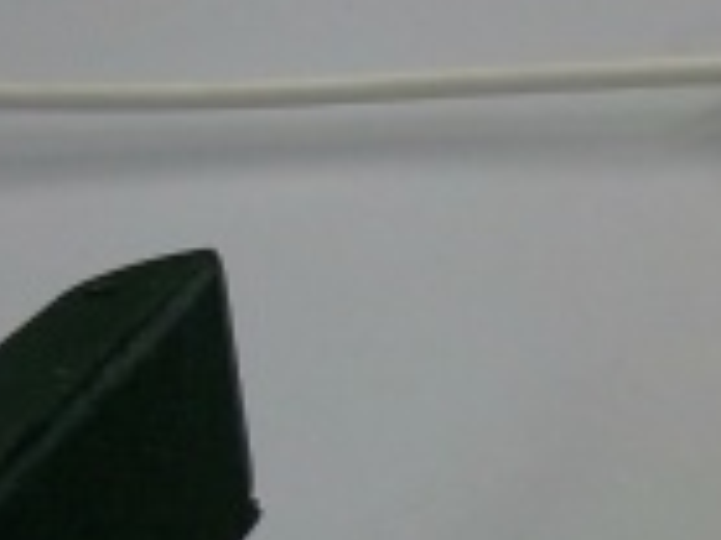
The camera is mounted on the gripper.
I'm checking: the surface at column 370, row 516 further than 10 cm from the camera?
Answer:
Yes
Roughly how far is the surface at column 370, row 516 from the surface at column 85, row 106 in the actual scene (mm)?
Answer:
155
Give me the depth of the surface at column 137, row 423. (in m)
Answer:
0.088
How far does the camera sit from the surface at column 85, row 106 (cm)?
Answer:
31.3
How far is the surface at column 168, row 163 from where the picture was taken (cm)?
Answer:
30.7
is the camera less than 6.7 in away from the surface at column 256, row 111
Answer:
No
